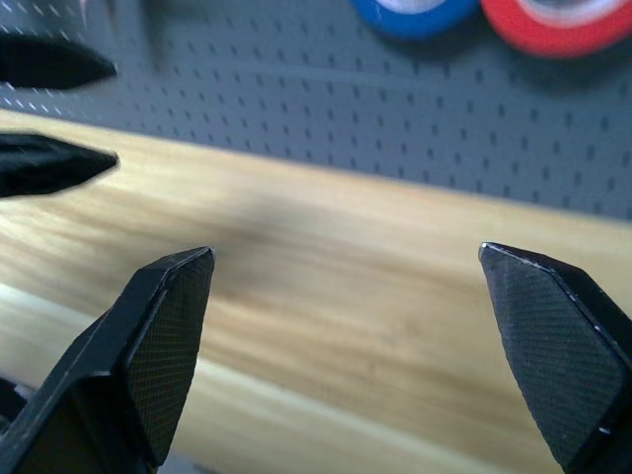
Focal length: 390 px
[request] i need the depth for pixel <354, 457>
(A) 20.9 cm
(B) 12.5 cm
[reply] (A) 20.9 cm
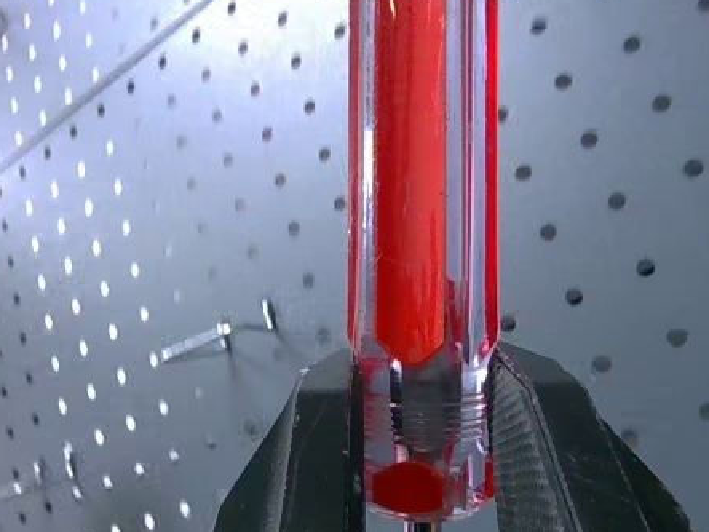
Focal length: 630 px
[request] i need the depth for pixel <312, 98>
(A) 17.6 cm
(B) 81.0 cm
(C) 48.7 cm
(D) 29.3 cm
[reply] (D) 29.3 cm
